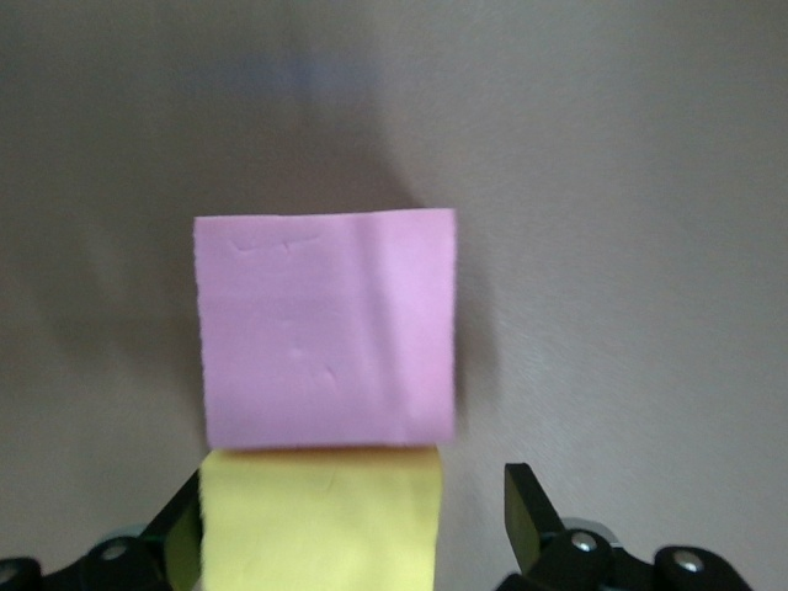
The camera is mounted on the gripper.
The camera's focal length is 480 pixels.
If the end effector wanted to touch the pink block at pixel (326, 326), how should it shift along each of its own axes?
left 0.6 centimetres, then up 5.8 centimetres, then back 4.3 centimetres

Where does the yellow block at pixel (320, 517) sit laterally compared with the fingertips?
left 0.9 centimetres

